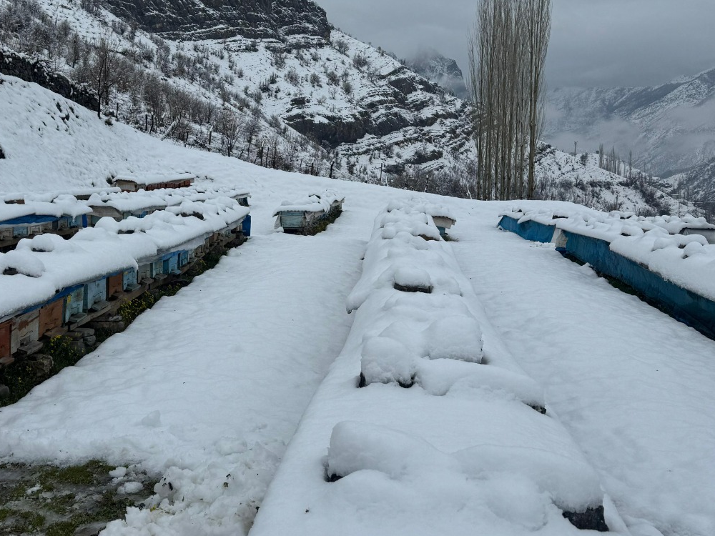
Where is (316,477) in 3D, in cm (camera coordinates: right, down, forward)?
(-17, 80, 218)

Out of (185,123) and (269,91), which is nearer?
(185,123)

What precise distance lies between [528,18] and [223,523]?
28.4m

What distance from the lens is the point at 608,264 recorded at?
9480 millimetres

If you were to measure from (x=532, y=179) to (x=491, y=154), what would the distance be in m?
3.04

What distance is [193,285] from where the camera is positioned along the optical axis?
26.1 feet

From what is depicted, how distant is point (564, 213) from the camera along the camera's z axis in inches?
623

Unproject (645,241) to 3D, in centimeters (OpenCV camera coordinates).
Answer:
(386, -39, 808)

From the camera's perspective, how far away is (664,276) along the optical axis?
23.2 ft

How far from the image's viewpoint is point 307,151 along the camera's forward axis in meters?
56.9

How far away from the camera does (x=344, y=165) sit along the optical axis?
6760cm

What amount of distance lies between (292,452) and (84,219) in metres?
9.52

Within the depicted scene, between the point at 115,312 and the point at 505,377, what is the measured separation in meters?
4.50

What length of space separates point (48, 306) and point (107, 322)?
1079 mm

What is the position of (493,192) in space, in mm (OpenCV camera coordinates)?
(6867, -3947, 29649)

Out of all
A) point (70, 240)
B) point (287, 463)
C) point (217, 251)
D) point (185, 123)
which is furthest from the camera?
point (185, 123)

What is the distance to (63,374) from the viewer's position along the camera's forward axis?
4.55m

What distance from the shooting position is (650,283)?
7.83 meters

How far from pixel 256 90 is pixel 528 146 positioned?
5502 cm

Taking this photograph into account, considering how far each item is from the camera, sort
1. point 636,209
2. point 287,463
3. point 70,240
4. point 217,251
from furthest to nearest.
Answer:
point 636,209 → point 217,251 → point 70,240 → point 287,463

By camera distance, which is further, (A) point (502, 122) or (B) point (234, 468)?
(A) point (502, 122)

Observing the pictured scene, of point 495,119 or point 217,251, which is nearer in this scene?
point 217,251

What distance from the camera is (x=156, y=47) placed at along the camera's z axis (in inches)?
2268
